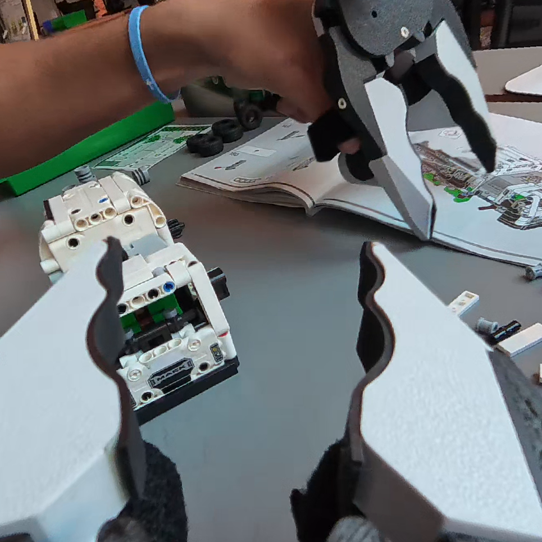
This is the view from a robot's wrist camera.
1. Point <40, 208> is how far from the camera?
About 20.7 in.
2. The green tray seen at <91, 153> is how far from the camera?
About 25.1 in.
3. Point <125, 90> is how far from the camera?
About 13.3 in.
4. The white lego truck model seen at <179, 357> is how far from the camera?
About 8.8 in.
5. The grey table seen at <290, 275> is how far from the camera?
About 12.0 in.
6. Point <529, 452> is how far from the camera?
About 2.8 in.
